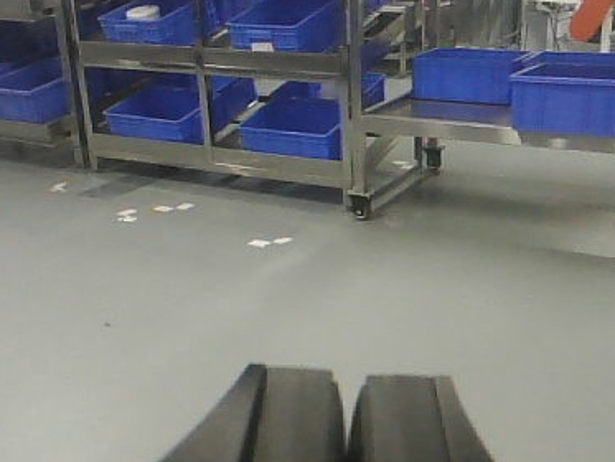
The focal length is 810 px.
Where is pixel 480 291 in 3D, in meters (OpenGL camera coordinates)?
(0.470, -0.164, -2.216)

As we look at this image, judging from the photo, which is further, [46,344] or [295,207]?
[295,207]

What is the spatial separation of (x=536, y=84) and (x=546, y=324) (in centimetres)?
72.6

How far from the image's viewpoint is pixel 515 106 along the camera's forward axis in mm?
2390

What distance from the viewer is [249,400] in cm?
10.5

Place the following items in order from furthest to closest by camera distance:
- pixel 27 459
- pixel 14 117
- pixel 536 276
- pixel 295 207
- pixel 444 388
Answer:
pixel 14 117 > pixel 295 207 > pixel 536 276 > pixel 27 459 > pixel 444 388

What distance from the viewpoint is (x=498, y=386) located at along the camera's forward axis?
1.784 metres

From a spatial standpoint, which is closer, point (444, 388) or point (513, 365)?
point (444, 388)

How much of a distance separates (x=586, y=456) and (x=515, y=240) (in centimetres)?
100.7

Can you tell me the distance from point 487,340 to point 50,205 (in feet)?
5.915

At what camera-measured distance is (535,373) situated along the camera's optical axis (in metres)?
1.828

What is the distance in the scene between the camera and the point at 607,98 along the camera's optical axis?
223.8 centimetres

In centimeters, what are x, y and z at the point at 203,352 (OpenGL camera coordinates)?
(-25.1, -29.5, -199.6)

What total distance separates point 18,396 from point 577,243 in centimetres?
162.1

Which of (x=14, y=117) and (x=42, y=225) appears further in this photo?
(x=14, y=117)

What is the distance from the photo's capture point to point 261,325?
2.100m

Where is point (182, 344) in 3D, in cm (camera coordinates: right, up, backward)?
(-31.3, -28.3, -206.0)

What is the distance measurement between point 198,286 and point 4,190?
1284 millimetres

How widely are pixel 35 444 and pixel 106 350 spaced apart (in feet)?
1.169

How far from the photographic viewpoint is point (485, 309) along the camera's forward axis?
6.933ft

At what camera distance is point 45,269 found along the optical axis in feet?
8.339

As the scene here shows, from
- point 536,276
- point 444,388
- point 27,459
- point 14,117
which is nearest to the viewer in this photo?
point 444,388

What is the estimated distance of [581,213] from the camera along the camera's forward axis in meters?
2.718
